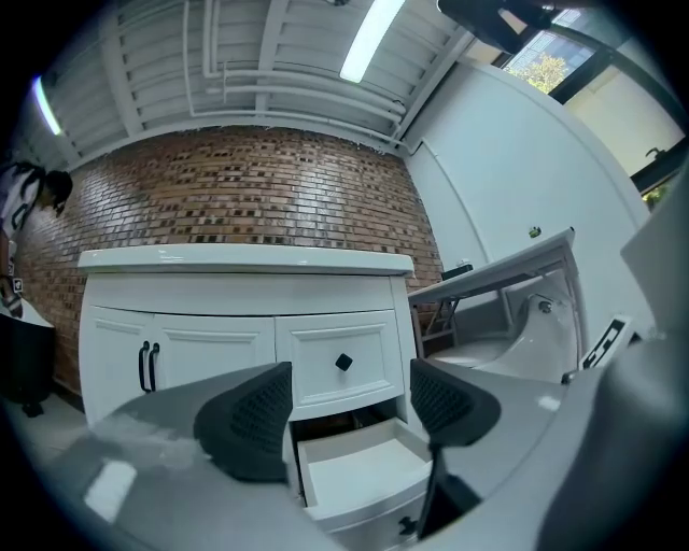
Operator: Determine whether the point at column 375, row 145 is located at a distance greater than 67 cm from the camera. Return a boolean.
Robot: True
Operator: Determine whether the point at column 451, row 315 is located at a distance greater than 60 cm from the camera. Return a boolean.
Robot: True
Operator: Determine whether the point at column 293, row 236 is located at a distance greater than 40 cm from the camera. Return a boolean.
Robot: True
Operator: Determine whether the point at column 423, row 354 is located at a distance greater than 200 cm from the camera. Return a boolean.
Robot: False
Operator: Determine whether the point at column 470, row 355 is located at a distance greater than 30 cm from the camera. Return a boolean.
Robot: True
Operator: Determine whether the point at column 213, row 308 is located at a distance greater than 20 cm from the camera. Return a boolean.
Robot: True
